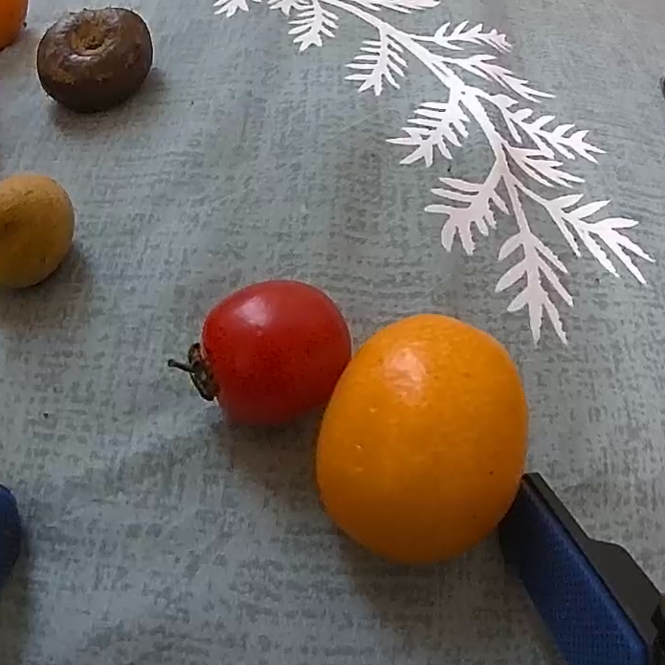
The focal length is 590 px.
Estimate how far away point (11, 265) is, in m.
0.133
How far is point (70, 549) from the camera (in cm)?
10.3
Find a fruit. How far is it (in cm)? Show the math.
Position in the image: (272, 353)
Edges: (222, 412), (320, 292)
Span in pixels = sqrt((320 - 222)^2 + (412 - 292)^2) = 155 px
Physical span ≈ 3.0 cm
Distance = focal length * physical span / span in pixels = 590 * 3.0 / 155 = 11.4 cm
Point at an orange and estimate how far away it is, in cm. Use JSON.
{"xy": [426, 422], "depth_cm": 8.5}
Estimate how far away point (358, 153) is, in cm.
16.5
